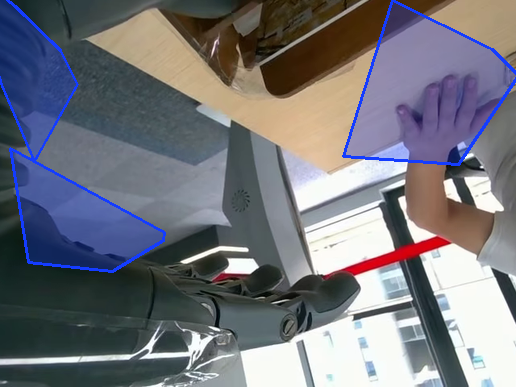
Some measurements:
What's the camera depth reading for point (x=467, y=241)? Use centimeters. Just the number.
73
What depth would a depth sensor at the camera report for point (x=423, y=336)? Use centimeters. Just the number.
333
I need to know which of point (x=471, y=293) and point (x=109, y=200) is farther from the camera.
point (x=471, y=293)
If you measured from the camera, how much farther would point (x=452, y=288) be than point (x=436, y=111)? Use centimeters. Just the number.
278
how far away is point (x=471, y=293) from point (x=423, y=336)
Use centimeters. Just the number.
62
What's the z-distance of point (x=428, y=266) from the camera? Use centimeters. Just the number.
343
